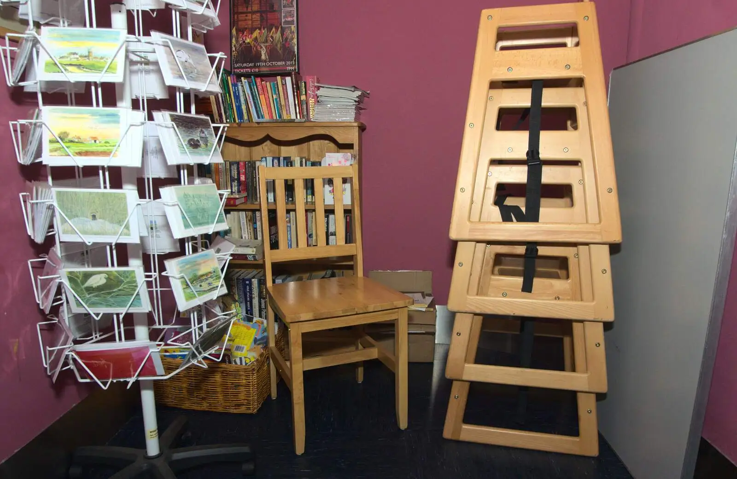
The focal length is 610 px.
What's the real length of the white egret postcard seen at column 106, row 290, longest dimension, in centimetres?
16.3 centimeters.

What's the real length of the windmill painting postcard seen at column 82, row 54, longest dimension, in centimetres?
15.5 centimeters.

Can you estimate how wide the cardboard box seen at column 414, row 317 actually is, in centimetres?
31.1 centimeters.

